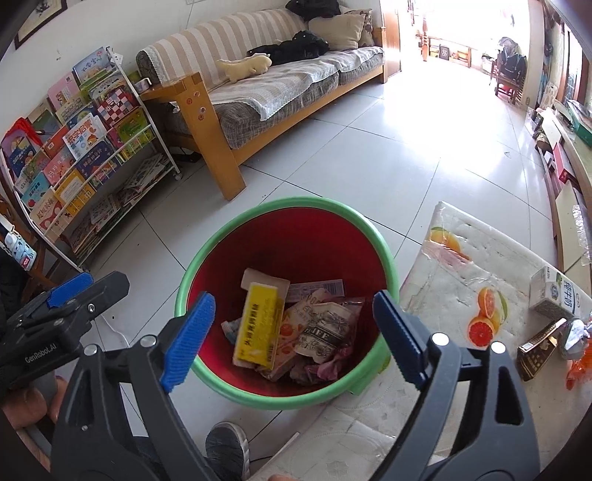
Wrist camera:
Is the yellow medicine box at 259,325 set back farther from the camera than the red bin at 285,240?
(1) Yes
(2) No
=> (2) No
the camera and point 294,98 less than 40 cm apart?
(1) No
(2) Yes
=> (1) No
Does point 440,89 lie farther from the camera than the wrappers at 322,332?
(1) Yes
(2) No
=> (1) Yes
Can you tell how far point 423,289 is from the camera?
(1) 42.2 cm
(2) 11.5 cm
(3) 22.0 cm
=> (3) 22.0 cm
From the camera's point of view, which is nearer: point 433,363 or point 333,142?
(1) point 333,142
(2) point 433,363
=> (2) point 433,363
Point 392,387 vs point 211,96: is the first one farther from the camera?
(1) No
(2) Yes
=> (1) No
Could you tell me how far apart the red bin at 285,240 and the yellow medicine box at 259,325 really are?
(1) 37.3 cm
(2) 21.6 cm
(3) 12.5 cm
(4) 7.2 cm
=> (3) 12.5 cm
